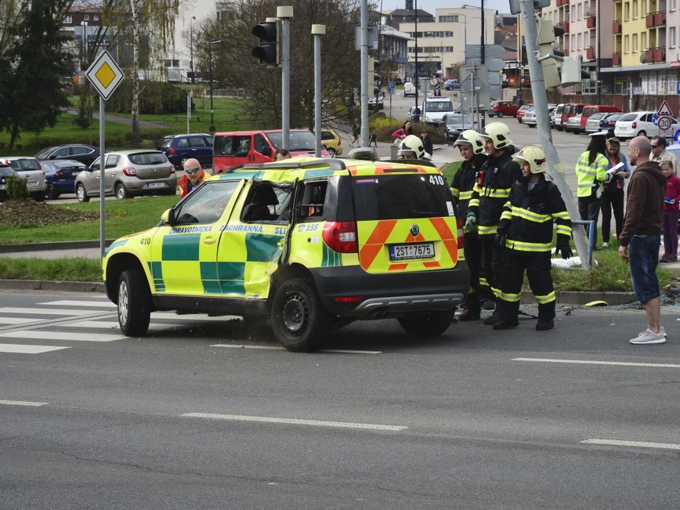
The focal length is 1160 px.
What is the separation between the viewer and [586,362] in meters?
9.83

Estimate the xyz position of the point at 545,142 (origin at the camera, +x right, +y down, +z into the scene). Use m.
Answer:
(2.77, -1.51, 15.62)

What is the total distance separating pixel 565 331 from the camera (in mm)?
11729

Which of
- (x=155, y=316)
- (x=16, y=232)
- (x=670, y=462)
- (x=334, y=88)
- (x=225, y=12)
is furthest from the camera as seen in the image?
(x=225, y=12)

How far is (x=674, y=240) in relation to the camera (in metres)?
17.1

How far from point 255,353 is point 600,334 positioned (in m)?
3.41

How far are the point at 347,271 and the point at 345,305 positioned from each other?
311 millimetres

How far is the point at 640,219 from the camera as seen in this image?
10.6 meters

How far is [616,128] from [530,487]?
201 feet

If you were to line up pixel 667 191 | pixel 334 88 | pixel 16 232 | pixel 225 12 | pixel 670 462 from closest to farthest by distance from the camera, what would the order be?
pixel 670 462 → pixel 667 191 → pixel 16 232 → pixel 334 88 → pixel 225 12

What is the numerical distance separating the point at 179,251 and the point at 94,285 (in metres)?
5.71

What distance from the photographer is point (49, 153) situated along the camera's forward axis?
51592mm

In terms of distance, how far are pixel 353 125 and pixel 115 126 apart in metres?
29.3

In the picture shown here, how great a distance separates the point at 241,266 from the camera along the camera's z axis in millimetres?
11385

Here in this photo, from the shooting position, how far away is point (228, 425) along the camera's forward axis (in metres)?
7.82

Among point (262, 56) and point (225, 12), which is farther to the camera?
point (225, 12)

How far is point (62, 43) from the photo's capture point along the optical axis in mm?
68594

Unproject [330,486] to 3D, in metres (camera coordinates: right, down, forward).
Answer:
(-0.05, 1.23, 6.20)

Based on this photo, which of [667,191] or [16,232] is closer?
[667,191]

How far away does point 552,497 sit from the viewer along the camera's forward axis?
5822 mm

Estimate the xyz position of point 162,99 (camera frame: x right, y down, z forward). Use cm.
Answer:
(-1099, -961, 7217)

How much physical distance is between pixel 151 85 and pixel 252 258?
56.4 m

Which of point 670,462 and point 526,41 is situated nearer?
point 670,462
